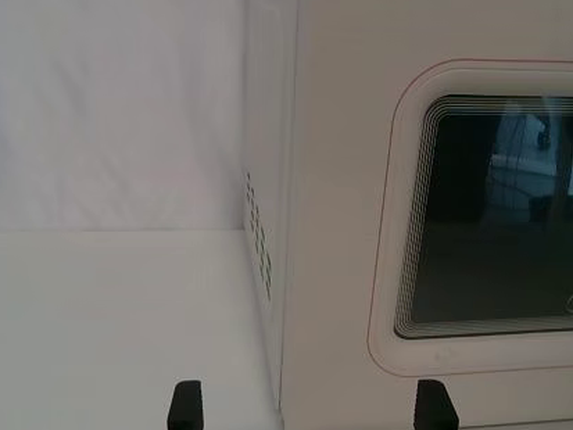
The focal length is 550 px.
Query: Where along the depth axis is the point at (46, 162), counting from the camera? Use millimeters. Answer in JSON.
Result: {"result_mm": 531}
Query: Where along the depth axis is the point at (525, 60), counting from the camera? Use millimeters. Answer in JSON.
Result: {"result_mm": 225}
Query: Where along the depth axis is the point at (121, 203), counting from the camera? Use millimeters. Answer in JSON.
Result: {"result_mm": 557}
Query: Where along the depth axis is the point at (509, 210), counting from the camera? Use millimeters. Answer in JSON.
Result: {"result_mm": 262}
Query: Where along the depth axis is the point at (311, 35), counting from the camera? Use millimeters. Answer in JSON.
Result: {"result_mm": 209}
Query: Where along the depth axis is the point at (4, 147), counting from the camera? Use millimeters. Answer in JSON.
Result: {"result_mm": 519}
